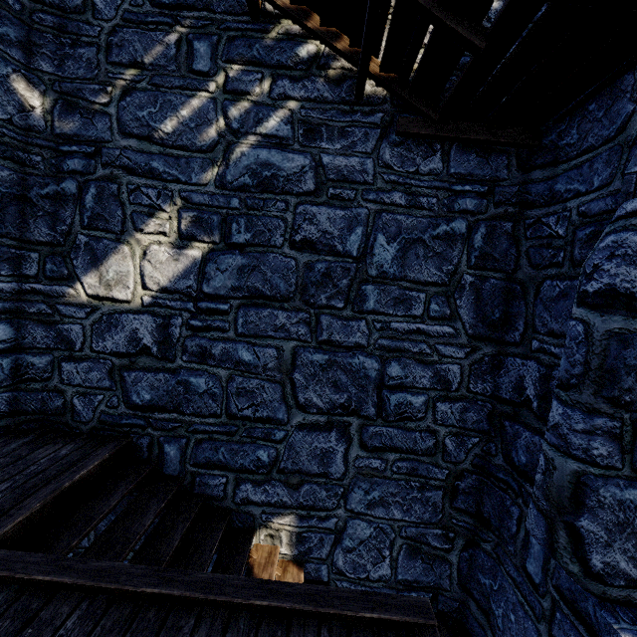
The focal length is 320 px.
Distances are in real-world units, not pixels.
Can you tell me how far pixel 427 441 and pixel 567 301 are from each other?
2196 millimetres

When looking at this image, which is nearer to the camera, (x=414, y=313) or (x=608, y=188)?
(x=608, y=188)

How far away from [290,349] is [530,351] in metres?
2.67

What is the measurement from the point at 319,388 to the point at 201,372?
149 centimetres

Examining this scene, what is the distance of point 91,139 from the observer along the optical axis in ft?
12.5

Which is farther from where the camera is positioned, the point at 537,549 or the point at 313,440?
the point at 313,440

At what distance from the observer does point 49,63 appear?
3701 millimetres

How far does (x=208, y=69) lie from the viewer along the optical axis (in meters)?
3.72

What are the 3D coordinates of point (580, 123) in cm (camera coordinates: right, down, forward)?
(250, -185, 303)

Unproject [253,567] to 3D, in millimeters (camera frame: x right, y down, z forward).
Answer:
(-764, 2922, 3732)

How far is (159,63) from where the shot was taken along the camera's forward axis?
372cm

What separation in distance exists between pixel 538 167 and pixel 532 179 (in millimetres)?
124

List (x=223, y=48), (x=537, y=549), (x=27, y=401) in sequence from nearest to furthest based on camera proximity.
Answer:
(x=537, y=549) → (x=223, y=48) → (x=27, y=401)

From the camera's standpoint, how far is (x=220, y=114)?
12.3ft

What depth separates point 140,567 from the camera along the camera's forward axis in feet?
7.22

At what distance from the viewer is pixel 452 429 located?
396cm

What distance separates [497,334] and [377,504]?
2569 millimetres

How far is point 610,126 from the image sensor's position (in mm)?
2691

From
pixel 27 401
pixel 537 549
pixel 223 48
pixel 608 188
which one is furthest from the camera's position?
pixel 27 401

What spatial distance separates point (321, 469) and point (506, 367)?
8.31 ft

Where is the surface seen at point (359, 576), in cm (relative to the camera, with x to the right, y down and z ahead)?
(53, 333, 411)

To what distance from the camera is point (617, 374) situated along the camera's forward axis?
228 cm
